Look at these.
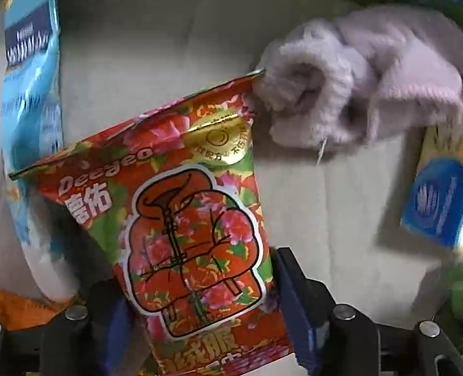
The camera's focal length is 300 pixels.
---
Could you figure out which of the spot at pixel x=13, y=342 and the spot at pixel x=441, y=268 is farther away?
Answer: Farther: the spot at pixel x=441, y=268
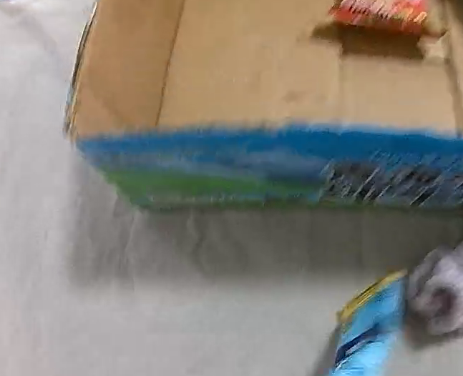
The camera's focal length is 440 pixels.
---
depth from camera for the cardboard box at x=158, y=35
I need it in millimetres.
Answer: About 286 mm from the camera.
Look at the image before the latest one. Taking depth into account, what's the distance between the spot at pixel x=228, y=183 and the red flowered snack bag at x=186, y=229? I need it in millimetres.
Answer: Roughly 19 mm in a straight line.
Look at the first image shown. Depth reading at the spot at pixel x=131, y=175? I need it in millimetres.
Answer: Maybe 83 mm.
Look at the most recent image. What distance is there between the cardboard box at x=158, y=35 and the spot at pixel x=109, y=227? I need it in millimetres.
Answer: approx 131 mm
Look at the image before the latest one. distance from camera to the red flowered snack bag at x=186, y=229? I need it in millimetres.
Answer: 88 mm, roughly.
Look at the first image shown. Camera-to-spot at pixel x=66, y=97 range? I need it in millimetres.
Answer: Depth: 94 mm.
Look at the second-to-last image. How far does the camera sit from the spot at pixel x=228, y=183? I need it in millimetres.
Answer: 89 mm or so.
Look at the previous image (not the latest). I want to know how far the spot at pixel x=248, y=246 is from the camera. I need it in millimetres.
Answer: Somewhere near 93 mm.
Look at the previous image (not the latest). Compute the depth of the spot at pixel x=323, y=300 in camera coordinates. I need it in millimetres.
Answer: Looks like 82 mm.
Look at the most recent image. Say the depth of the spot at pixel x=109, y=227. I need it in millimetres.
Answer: Estimated at 281 mm.
